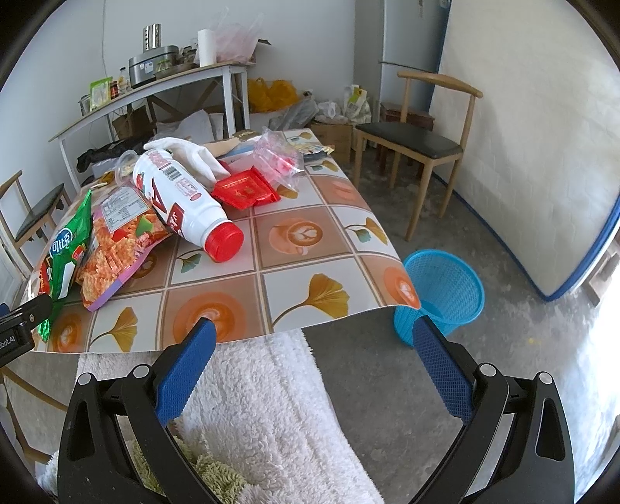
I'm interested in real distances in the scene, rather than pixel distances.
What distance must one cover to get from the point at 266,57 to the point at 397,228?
1.781 meters

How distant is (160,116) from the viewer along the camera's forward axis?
1.537 m

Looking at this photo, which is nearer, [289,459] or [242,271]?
[289,459]

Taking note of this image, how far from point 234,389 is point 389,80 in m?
1.850

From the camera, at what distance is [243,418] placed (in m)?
0.147

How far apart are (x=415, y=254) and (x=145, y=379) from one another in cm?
65.2

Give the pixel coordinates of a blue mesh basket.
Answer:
(445,291)

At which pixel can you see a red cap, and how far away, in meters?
(224,242), 0.209 meters

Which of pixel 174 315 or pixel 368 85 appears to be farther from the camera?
pixel 368 85

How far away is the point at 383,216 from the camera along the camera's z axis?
1.114 metres

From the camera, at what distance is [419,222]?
107.8cm

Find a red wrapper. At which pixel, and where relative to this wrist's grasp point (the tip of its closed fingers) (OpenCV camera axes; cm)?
(243, 190), offset (-9.3, -11.9, 15.3)

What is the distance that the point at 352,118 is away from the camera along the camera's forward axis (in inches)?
61.46

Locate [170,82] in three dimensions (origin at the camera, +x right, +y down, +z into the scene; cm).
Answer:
(-60.6, -71.8, 64.1)

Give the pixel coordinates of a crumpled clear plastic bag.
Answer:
[279, 159]

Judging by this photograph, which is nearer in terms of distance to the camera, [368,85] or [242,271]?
[242,271]

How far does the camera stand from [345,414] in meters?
0.521

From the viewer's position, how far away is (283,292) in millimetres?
205

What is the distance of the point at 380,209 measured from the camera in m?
1.154

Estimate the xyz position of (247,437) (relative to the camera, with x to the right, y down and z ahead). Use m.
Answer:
(-0.052, 0.136, 0.136)

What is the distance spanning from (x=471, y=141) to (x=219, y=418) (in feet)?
5.047

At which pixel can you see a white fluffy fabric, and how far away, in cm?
[263, 395], 16.6 cm
